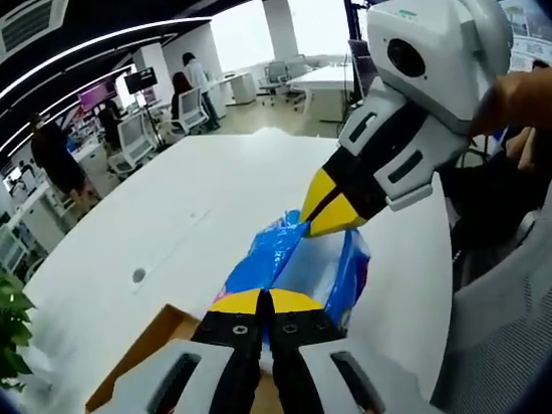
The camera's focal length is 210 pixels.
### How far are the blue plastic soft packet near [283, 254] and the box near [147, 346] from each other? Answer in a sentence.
The estimated distance from the box near [147, 346] to the blue plastic soft packet near [283, 254] is 0.30m.

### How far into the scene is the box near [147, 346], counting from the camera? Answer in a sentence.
The box near [147, 346] appears at a camera distance of 0.24m.

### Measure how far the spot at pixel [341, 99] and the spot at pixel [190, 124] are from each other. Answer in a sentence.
The spot at pixel [341, 99] and the spot at pixel [190, 124] are 2.11m apart.

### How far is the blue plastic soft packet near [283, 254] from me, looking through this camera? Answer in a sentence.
The blue plastic soft packet near [283, 254] sits 0.14m from the camera.

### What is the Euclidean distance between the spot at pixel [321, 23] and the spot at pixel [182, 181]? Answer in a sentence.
The direct distance between the spot at pixel [321, 23] and the spot at pixel [182, 181] works out to 4.77m.

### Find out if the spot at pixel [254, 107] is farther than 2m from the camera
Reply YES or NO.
YES

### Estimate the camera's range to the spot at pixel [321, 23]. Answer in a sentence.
The distance from the camera to the spot at pixel [321, 23] is 3.21m.

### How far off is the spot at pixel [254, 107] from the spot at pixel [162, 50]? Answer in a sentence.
The Euclidean distance from the spot at pixel [162, 50] to the spot at pixel [254, 107] measures 3.97m.

